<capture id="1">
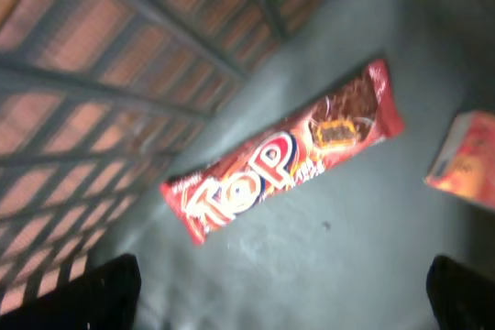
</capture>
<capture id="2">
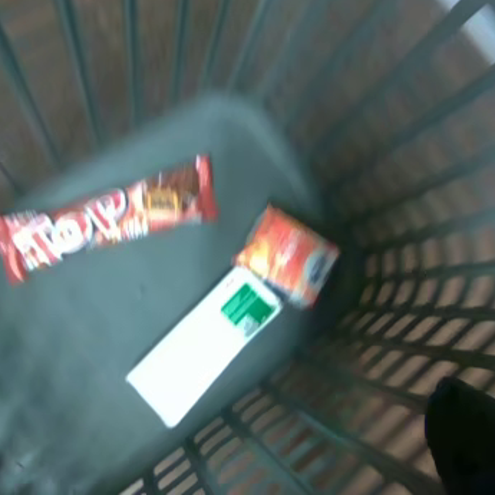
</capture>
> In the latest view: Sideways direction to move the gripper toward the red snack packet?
left
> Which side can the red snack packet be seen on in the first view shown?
right
